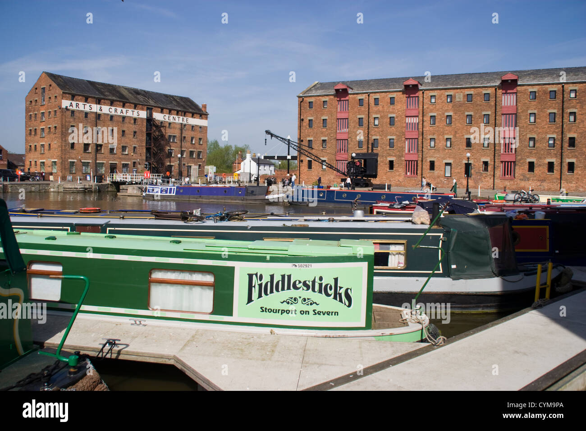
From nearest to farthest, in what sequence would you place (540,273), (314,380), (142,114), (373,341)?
(314,380)
(373,341)
(540,273)
(142,114)

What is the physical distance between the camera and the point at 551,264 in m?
11.6

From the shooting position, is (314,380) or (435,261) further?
(435,261)

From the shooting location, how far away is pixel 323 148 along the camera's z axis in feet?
170

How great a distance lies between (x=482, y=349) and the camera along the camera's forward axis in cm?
727

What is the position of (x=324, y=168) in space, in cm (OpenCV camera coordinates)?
(371, -558, 5169)

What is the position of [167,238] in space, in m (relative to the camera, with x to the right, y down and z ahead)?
(-2.56, 0.47, 8.95)

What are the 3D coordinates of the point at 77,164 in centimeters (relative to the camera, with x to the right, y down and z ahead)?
(-2920, -688, 5919)

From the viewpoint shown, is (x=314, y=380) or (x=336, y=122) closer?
(x=314, y=380)

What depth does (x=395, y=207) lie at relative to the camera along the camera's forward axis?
64.2 feet

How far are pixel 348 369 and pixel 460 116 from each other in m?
45.2

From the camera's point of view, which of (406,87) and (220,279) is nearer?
(220,279)

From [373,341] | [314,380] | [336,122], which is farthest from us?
[336,122]

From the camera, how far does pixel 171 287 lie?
7.73 metres

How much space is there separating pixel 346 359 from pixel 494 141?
44.7 meters

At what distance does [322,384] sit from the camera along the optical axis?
5.79 metres

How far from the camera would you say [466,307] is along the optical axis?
11.1 metres

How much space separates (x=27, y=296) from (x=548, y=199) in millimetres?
26135

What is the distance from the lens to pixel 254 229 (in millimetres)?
11578

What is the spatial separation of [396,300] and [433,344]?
140 inches

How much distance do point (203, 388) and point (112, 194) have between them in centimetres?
5293

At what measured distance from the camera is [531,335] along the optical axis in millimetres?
8047
